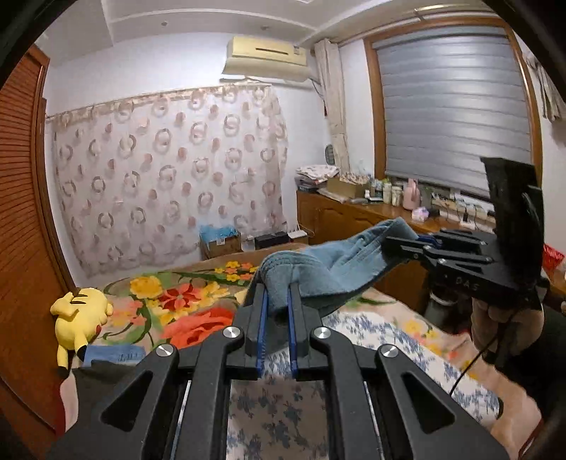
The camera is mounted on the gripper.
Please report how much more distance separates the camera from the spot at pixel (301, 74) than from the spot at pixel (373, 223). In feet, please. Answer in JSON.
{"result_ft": 0.8}
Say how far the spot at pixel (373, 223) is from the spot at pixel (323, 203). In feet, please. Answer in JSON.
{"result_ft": 1.9}
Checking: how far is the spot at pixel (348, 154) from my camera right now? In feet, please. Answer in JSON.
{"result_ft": 6.6}
